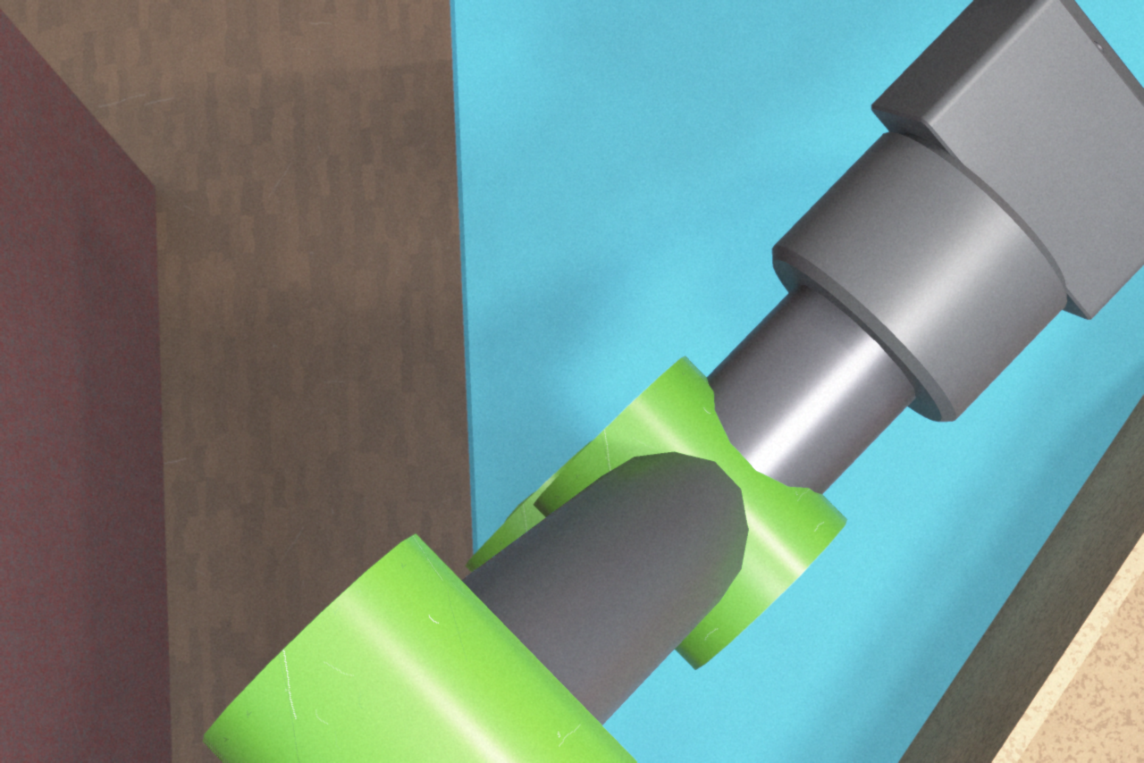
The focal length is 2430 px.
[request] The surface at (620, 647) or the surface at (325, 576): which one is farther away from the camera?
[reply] The surface at (325, 576).
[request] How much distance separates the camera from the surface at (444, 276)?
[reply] Approx. 179.2cm.
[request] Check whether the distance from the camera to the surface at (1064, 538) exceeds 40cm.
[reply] Yes.
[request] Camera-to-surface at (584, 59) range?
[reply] Approx. 101.0cm.
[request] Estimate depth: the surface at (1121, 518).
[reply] Approx. 87.6cm.
